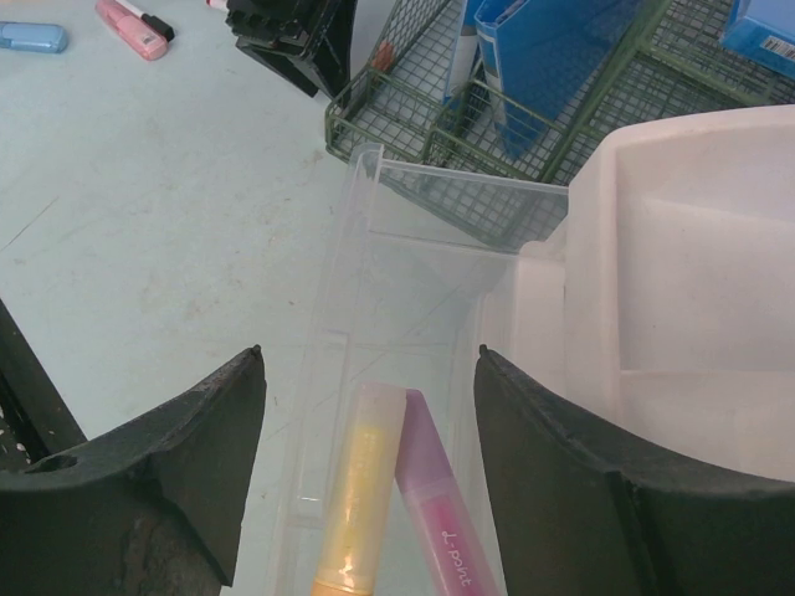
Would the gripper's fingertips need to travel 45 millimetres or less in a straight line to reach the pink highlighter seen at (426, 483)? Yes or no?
No.
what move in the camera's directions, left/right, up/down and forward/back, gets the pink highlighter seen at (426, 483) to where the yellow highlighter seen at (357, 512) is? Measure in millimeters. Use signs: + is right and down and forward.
(-28, +7, -12)
